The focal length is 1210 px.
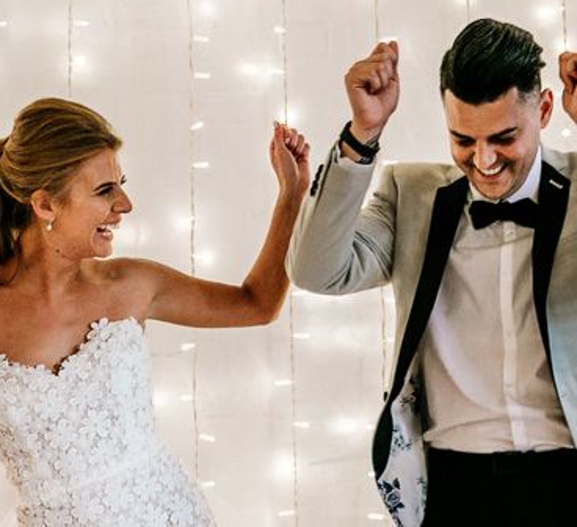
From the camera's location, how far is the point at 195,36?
305 centimetres

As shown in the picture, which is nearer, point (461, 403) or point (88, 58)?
point (461, 403)

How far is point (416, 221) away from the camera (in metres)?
2.33

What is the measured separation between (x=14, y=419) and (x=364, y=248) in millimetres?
732

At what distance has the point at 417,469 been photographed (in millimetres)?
2279

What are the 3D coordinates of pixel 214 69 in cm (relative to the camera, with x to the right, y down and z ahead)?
(-19, -49, 305)

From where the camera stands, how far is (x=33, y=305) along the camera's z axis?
2.32m

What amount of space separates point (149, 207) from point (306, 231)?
906mm

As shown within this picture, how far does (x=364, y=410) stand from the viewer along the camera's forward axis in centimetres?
305

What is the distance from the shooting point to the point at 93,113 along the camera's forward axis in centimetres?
235

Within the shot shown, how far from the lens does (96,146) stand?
7.60ft

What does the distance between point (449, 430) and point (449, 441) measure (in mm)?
20

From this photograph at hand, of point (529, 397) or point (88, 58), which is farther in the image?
point (88, 58)

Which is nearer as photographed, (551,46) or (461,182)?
(461,182)

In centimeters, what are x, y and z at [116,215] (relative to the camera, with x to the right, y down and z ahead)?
(-33, -9, 232)

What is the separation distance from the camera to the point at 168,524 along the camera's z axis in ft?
7.46

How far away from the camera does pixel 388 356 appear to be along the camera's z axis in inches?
121

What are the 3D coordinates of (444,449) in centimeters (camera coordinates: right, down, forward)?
(29, 35, 228)

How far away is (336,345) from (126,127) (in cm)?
76

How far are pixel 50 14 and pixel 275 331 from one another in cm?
98

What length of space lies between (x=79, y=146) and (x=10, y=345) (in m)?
0.40
